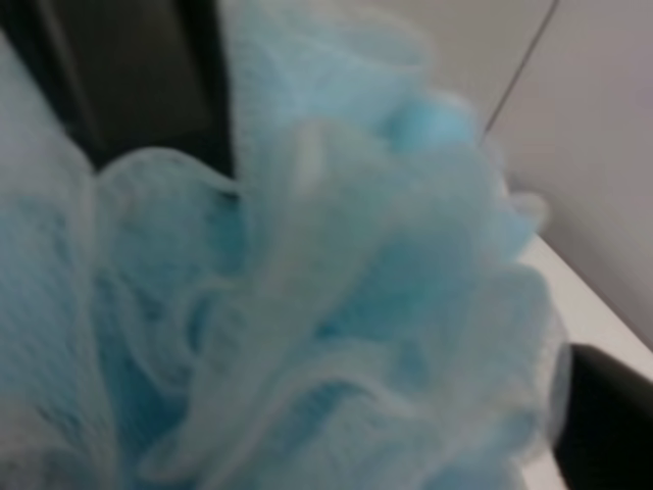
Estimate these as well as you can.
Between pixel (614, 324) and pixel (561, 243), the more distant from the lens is pixel (561, 243).
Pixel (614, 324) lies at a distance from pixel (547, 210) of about 12.2 centimetres.
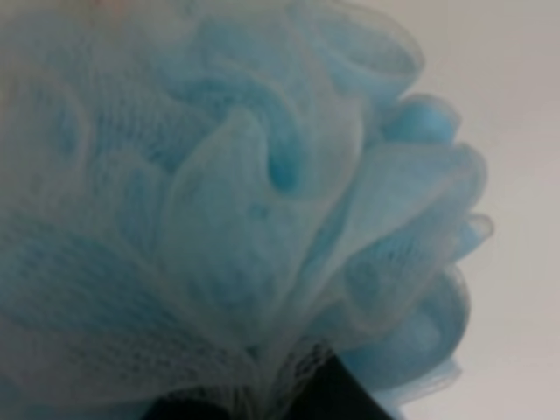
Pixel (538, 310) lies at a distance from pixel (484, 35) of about 18.3 centimetres.
